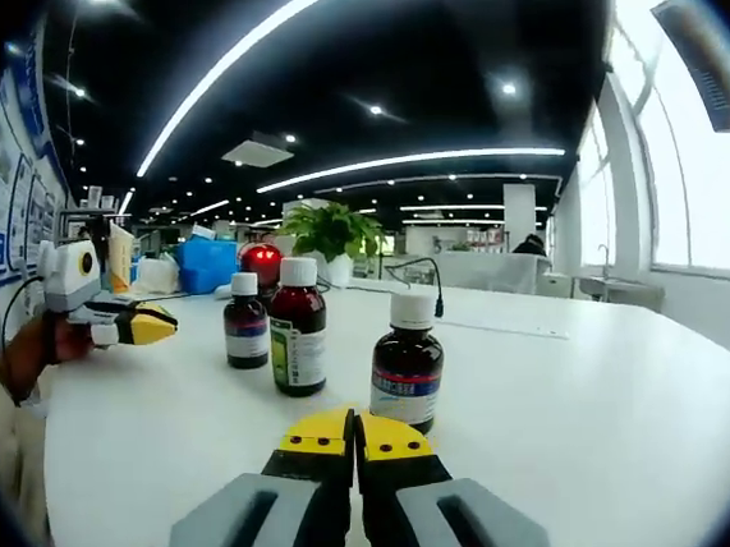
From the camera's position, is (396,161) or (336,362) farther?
(396,161)

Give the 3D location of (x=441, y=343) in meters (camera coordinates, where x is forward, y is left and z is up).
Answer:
(0.370, -0.111, -0.100)

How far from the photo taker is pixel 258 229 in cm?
511.7

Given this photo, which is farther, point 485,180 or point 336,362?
point 485,180

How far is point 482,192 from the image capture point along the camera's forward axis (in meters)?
4.978

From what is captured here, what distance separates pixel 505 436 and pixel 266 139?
173.27 inches

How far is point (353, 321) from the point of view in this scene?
1.588 ft

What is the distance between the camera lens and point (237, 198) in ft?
16.832

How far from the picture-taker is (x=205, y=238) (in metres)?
0.680

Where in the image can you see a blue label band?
[405,387]

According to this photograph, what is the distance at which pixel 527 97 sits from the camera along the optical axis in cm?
224.0

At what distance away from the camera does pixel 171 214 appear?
503.9cm

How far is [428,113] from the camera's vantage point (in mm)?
2995

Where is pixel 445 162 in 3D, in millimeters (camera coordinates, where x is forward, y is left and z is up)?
(4333, -1415, 1954)

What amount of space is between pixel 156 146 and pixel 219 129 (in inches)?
43.96

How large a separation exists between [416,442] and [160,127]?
454.5 cm

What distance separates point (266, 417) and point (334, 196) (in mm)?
5558

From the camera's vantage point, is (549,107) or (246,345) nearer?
(246,345)
